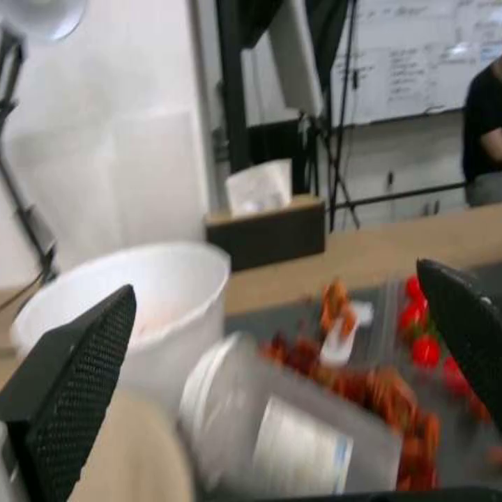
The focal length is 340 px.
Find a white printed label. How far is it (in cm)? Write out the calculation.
Position in the image: (300, 455)
Edges: (256, 442), (348, 463)
Apparent span = √((348 - 256)² + (463 - 442)²) = 94 px
Physical span ≈ 5.9 cm
Depth = focal length · physical span / apparent span = 340 · 5.9 / 94 = 21.3 cm
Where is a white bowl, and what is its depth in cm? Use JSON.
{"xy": [177, 279], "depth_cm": 48.4}
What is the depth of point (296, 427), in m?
0.220
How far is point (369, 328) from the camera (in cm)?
41.5
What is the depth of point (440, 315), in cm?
10.6
